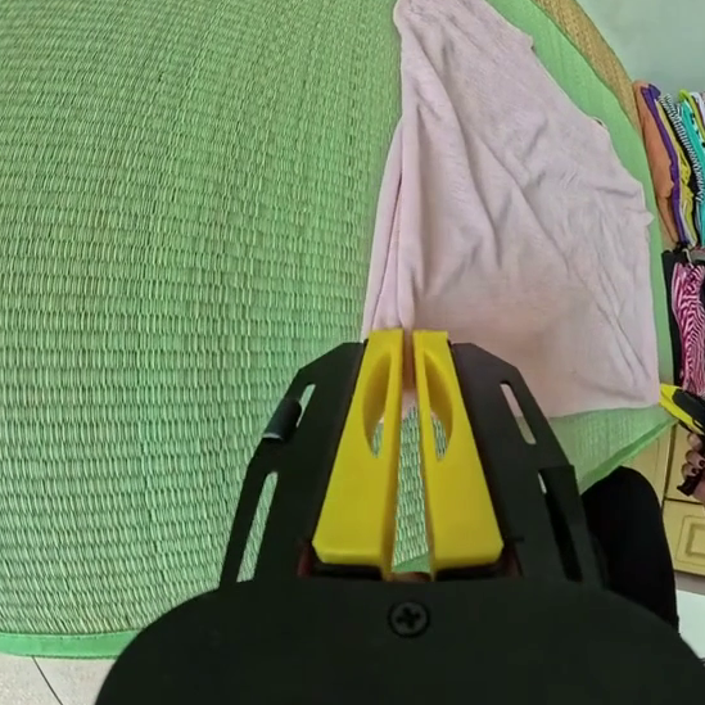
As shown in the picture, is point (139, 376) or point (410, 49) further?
point (410, 49)

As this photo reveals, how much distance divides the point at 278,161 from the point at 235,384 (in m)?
0.115

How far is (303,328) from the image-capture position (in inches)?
7.13

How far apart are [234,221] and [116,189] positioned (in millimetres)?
59

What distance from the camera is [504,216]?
249 mm

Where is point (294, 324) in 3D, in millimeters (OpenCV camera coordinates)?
(-29, -14, 179)

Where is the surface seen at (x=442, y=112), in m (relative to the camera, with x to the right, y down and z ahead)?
(0.058, -0.168, 0.215)

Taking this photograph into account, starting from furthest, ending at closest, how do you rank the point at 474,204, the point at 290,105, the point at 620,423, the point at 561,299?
the point at 620,423 → the point at 561,299 → the point at 474,204 → the point at 290,105

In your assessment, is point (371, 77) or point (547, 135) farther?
point (547, 135)

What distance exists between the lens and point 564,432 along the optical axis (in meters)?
0.286

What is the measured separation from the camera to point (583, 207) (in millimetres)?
340

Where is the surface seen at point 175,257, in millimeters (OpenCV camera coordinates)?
(-80, -41, 150)

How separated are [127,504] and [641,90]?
122.0 cm

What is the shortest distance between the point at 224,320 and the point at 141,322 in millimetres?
37

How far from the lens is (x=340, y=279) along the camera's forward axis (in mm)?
193

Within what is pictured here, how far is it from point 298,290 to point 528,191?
9.05 inches

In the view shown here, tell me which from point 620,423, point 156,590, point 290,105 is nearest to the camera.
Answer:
point 156,590

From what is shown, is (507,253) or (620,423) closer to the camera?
(507,253)

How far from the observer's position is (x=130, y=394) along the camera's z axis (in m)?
0.138

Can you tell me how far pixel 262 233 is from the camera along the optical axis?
0.172 metres

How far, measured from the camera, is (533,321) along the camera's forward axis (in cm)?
26.6

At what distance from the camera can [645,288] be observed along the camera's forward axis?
44.7 cm

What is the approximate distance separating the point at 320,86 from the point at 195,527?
246 mm
